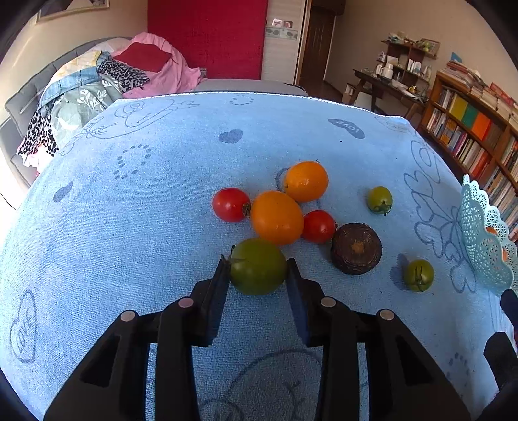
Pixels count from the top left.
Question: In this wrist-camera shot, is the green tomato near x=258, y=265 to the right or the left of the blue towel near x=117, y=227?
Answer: right

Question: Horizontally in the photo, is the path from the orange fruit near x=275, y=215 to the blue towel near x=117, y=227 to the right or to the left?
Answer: left

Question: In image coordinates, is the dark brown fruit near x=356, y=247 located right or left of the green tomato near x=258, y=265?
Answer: right

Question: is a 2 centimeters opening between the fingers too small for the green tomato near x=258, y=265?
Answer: yes

